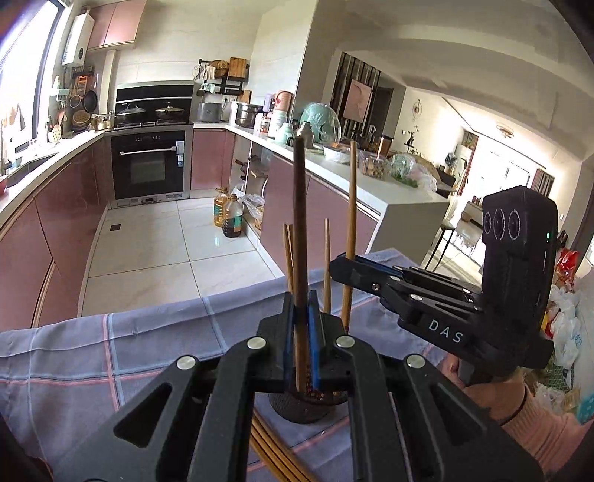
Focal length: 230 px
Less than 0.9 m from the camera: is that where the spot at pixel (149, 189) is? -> No.
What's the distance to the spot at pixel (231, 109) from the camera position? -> Its depth is about 2.0 m.
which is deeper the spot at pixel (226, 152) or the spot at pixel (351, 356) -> The spot at pixel (226, 152) is further.
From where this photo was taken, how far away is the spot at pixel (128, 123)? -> 1.5 m.
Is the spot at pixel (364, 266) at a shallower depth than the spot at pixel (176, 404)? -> No.
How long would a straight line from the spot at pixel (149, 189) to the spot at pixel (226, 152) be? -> Estimated: 0.9 m.
